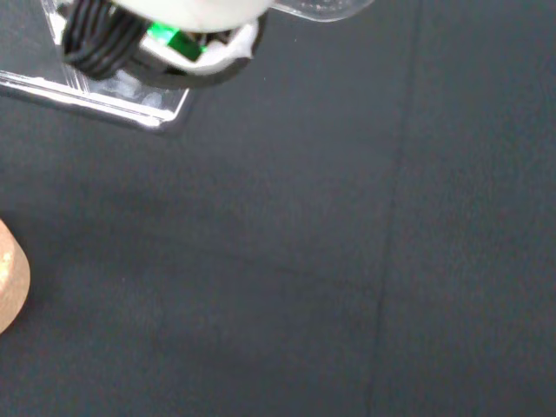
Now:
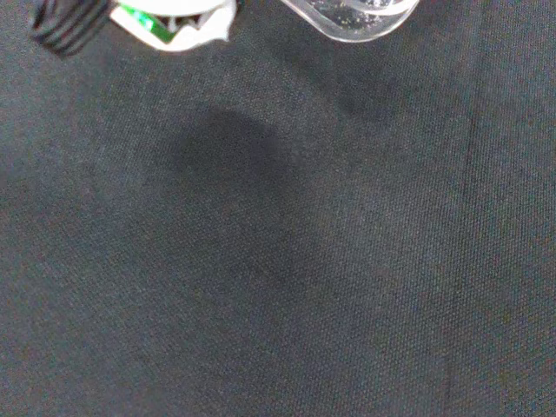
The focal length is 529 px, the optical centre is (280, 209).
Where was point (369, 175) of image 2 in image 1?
[334, 325]
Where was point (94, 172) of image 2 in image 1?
[215, 325]
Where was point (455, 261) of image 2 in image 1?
[371, 365]
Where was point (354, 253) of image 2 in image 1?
[328, 362]
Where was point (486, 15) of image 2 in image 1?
[389, 244]
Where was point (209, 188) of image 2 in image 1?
[265, 332]
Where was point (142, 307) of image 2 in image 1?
[239, 386]
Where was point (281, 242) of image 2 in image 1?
[296, 357]
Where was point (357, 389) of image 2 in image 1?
out of view
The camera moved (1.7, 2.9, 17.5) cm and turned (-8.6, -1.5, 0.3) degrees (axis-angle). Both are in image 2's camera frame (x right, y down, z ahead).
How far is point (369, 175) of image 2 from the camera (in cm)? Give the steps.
Match in image 1: (334, 325)
Lens distortion: small
With the camera's turn undone = (334, 325) rotated by (8.6, 1.5, -0.3) degrees = (347, 244)
Parallax in y = 244 - 175 = 69 px
Pixels from centre = 244 - 209 = 35 px
Depth = (focal length * move down - pixels from centre * move ahead) / parallax = (529 * 2.9 - 35 * 17.5) / 69 = (1534.1 - 612.5) / 69 = 921.6 / 69 = 13.4 cm
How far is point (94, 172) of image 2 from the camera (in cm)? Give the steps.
Match in image 1: (215, 325)
Lens distortion: small
With the camera's turn undone = (215, 325) rotated by (8.6, 1.5, -0.3) degrees = (231, 244)
Parallax in x = 231 - 94 = 137 px
Pixels from centre = 231 - 280 = -49 px
Depth = (focal length * move right - pixels from centre * move ahead) / parallax = (529 * 1.7 - (-49) * 17.5) / 137 = (899.3 - (-857.5)) / 137 = 1756.8 / 137 = 12.8 cm
